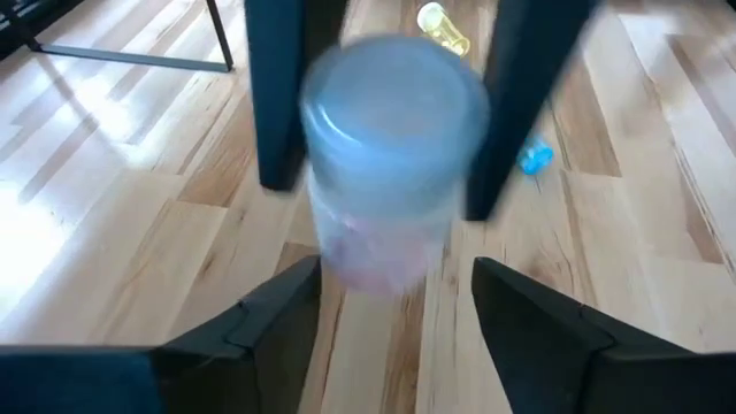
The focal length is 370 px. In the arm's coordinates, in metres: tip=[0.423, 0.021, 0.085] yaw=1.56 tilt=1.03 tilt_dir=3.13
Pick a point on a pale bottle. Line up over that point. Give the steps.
Pale bottle: at (395, 161)
Where the gripper would land: (404, 275)
Gap right in the image: about -0.005 m
Gap up in the image: about -0.003 m
Image right, in the arm's axes = (cos(yaw), sin(yaw)) = (cos(1.56), sin(1.56)) = (0.011, 1.000)
Image up, in the arm's axes = (-sin(yaw), cos(yaw)) = (-1.000, 0.011)
Move = gap right * image right + gap up * image up = -0.005 * (0.011, 1.000) + (-0.003) * (-1.000, 0.011) = (0.003, -0.005) m
Goal = tip + move = (0.423, 0.021) + (0.003, -0.005) = (0.426, 0.016) m
Length of the move = sqrt(0.003^2 + (-0.005)^2) = 0.006 m
Lined up before moving (within 0.02 m)? 0.006 < 0.02, so yes
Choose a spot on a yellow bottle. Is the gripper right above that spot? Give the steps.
Yellow bottle: at (443, 29)
Where the gripper would land: (404, 275)
Gap right in the image: about 0.061 m
Gap up in the image: about 0.308 m
Image right, in the arm's axes = (cos(yaw), sin(yaw)) = (cos(1.56), sin(1.56)) = (0.011, 1.000)
Image up, in the arm's axes = (-sin(yaw), cos(yaw)) = (-1.000, 0.011)
Move = gap right * image right + gap up * image up = 0.061 * (0.011, 1.000) + 0.308 * (-1.000, 0.011) = (-0.307, 0.064) m
Goal = tip + move = (0.423, 0.021) + (-0.307, 0.064) = (0.116, 0.085) m
Length of the move = sqrt((-0.307)^2 + 0.064^2) = 0.314 m
Lined up (within 0.02 m)? 0.314 >= 0.02, so no
